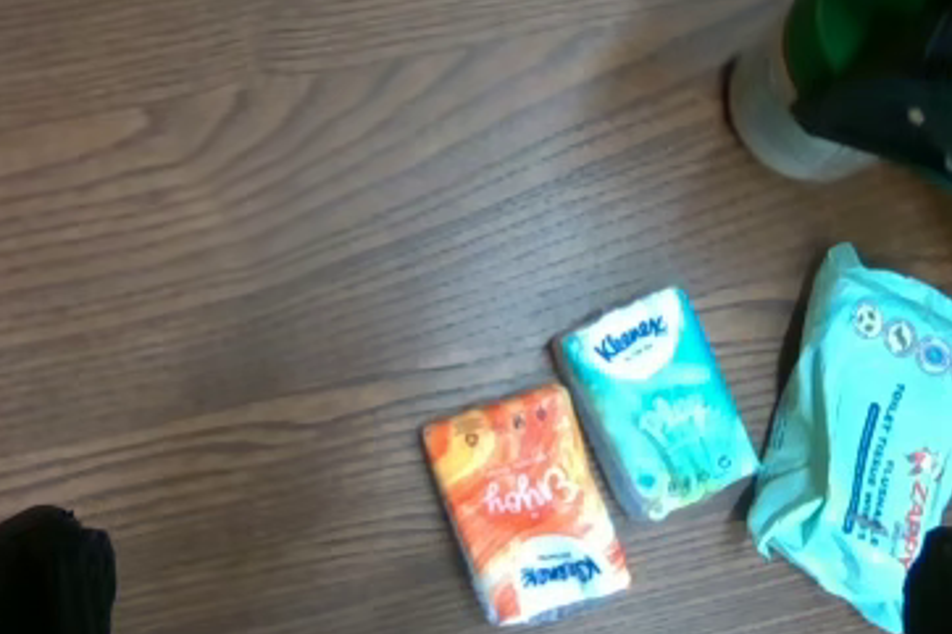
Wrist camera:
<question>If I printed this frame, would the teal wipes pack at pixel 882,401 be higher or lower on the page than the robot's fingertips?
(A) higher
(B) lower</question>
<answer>(A)</answer>
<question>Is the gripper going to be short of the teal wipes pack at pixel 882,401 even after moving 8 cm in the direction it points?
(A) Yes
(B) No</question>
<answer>(A)</answer>
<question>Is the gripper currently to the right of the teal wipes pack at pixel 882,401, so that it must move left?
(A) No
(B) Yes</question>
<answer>(A)</answer>
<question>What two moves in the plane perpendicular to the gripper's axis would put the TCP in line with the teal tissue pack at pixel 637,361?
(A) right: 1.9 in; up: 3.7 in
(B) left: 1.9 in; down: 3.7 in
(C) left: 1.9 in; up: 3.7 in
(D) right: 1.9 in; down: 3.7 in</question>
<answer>(D)</answer>
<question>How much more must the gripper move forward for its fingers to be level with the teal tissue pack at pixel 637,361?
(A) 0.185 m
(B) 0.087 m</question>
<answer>(A)</answer>
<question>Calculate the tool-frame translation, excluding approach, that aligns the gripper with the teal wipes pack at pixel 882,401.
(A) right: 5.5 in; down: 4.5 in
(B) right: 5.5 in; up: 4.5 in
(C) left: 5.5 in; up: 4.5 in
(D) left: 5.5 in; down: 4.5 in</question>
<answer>(A)</answer>
